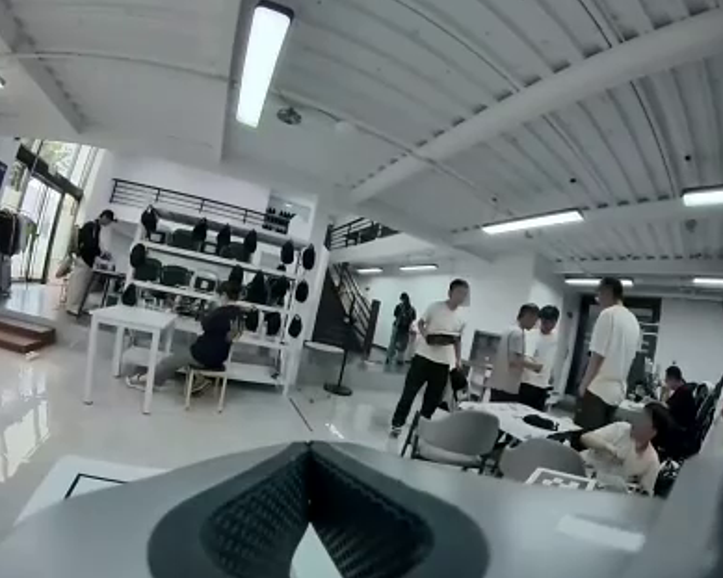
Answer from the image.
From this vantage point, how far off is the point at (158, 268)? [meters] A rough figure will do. 2.62 m or so.
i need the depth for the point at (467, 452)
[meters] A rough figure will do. 1.45 m, roughly.
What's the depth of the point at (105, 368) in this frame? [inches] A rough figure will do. 87 in.
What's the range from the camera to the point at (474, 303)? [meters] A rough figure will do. The point at (474, 303) sits about 5.47 m away.
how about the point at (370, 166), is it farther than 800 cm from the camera no
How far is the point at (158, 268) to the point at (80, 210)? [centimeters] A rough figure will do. About 580 cm.
